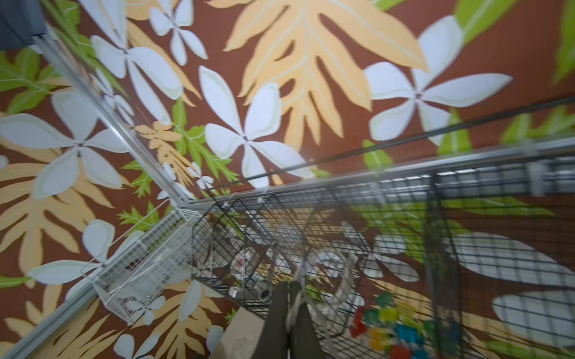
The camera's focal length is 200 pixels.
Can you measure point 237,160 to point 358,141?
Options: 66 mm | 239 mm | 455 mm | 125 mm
239 mm
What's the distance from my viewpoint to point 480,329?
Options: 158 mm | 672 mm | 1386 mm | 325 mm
325 mm
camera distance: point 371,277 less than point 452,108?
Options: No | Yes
No
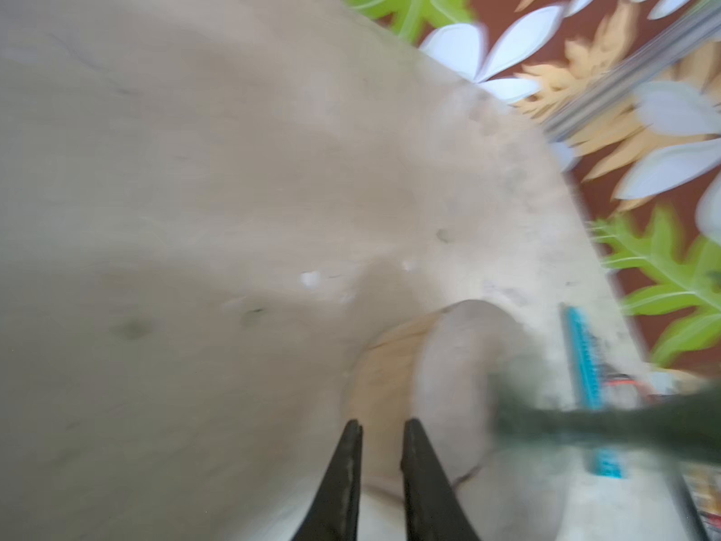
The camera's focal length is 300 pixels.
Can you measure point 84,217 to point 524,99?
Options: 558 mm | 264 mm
558 mm
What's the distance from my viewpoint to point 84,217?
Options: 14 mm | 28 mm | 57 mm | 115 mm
115 mm
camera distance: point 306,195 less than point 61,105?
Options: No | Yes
No
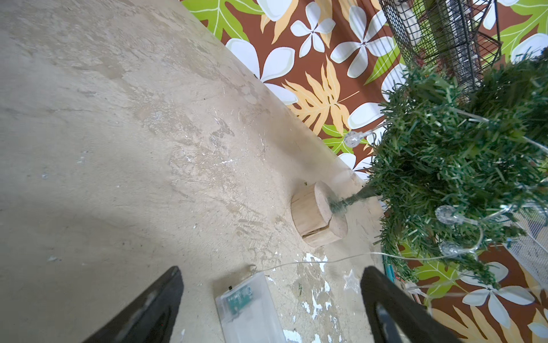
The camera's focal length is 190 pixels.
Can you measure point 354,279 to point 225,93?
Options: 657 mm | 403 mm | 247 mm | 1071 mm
403 mm
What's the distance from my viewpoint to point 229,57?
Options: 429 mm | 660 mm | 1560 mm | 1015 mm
429 mm
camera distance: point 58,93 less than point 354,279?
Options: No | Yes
Yes
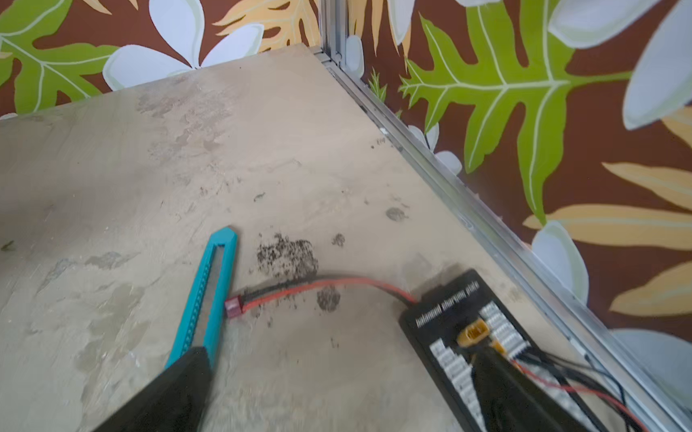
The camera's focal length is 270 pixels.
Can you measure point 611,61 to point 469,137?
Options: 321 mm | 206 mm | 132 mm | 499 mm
132 mm
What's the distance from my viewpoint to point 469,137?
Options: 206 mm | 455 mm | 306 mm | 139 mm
306 mm
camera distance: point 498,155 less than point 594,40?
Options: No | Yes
No
